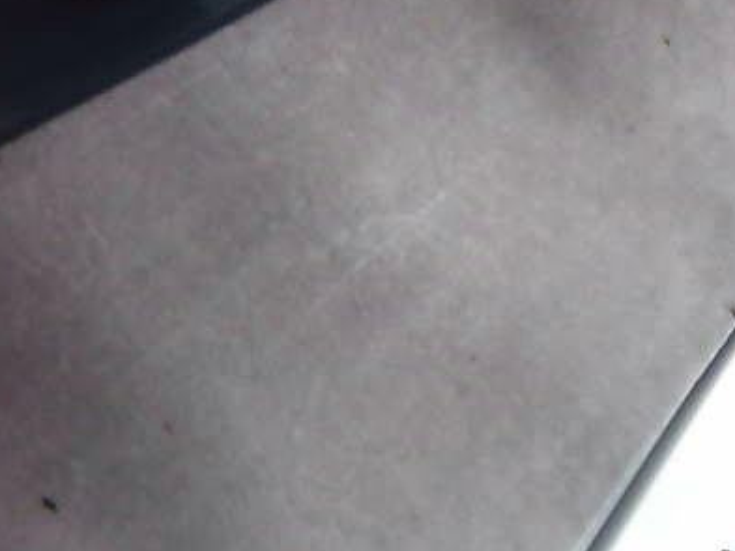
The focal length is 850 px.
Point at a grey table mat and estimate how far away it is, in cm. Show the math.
Location: (423, 301)
Endpoints: (77, 110), (620, 482)
Apparent size = sqrt((620 - 77)^2 + (482 - 110)^2) = 658 px
Actual size ≈ 26.0 cm
Distance from the camera = focal length * actual size / apparent size = 850 * 26.0 / 658 = 33.6 cm
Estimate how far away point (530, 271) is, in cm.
38.3
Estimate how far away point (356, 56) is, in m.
0.378
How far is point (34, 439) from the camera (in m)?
0.273
